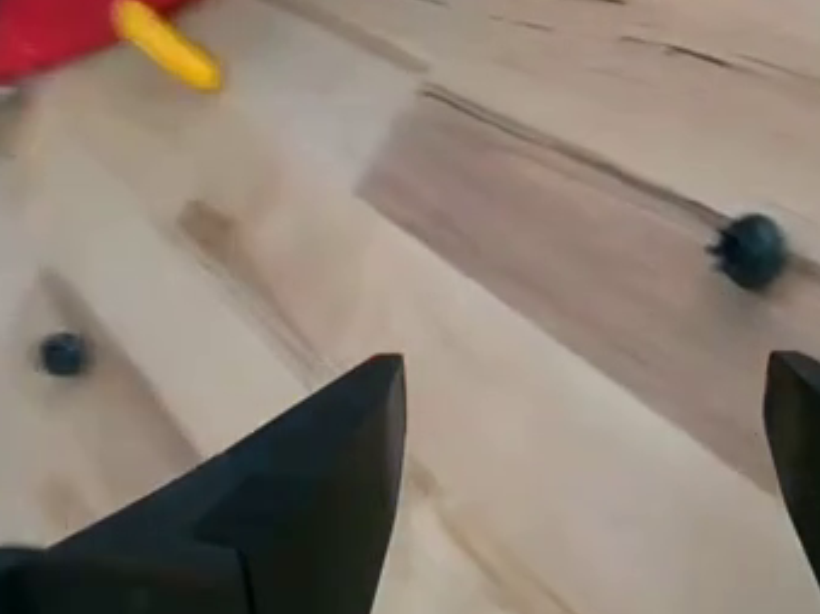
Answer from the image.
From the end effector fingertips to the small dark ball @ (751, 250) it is 6.1 cm.
